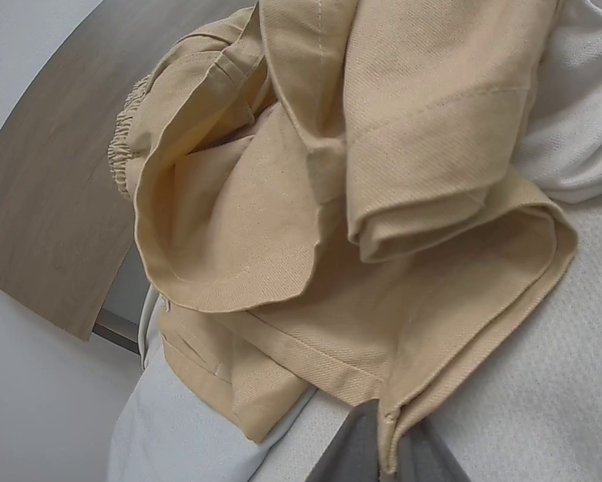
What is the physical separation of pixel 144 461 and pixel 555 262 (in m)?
0.223

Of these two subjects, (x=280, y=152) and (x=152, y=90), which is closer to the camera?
(x=280, y=152)

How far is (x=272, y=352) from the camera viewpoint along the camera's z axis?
107mm

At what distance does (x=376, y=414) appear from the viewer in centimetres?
7.4

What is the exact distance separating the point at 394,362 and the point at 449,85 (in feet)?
0.237

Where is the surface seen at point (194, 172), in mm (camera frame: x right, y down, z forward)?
(-55, -34, 159)

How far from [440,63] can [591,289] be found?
6.4 centimetres

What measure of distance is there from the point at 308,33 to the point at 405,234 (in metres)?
0.060

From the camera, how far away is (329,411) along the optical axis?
0.097 m

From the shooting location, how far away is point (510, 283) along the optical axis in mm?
62

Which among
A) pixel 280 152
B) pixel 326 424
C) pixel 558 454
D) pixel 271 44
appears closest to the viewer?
pixel 558 454

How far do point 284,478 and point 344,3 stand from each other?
6.23 inches

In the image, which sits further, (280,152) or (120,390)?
(120,390)

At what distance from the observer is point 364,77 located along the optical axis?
6.8 centimetres

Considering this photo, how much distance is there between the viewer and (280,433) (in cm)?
10.7

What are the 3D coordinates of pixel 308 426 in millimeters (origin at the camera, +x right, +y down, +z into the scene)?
(0, 66, 102)

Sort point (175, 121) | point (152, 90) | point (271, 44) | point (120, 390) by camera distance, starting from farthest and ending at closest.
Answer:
point (120, 390) > point (152, 90) > point (175, 121) > point (271, 44)

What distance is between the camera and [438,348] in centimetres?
6.7

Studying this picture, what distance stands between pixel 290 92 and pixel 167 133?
122mm

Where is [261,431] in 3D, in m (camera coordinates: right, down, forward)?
(-0.018, 0.071, 0.108)

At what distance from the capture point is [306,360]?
96 millimetres

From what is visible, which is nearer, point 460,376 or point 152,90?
point 460,376

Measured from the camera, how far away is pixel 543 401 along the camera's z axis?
4.9 centimetres
